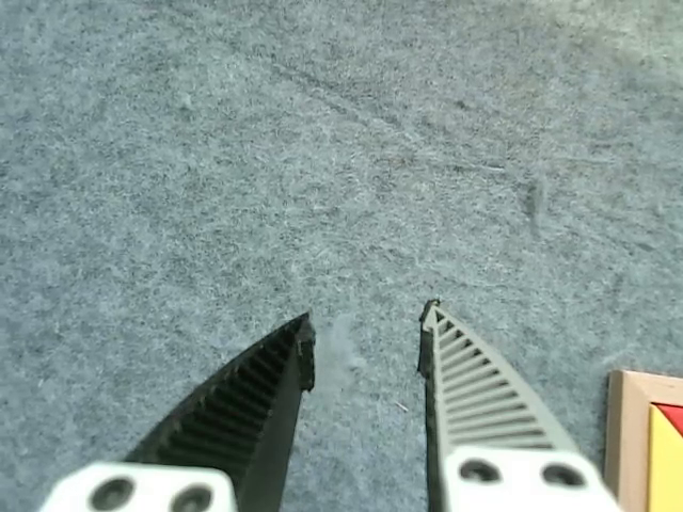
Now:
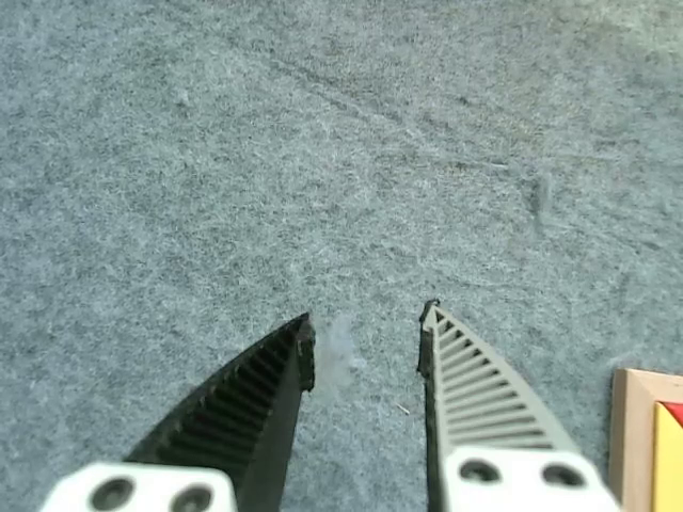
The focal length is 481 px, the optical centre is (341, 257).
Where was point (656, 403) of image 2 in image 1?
[651, 404]
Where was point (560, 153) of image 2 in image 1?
[556, 156]
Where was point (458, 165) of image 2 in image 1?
[455, 169]
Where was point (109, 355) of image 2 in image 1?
[115, 354]
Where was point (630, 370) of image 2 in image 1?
[626, 372]
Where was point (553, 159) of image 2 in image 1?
[548, 162]
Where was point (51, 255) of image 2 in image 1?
[58, 256]
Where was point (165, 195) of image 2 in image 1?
[169, 198]
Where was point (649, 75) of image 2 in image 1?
[643, 79]
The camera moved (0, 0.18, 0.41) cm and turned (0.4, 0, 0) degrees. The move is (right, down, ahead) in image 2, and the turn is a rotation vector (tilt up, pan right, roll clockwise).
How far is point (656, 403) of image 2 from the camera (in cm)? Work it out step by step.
Same point in image 1: (651, 404)
Lens distortion: small
Without the rotation = (651, 404) rotated by (-0.4, 0, 0) degrees = (652, 408)
Shift in y = 408 - 403 = 5 px, too small to triangulate
Estimated depth: about 15.7 cm
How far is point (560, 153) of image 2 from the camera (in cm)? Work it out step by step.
Same point in image 1: (556, 156)
Lens distortion: small
Without the rotation = (556, 156) rotated by (-0.4, 0, 0) degrees = (556, 160)
Shift in y = 160 - 153 = 7 px, too small to triangulate
Estimated depth: about 18.3 cm
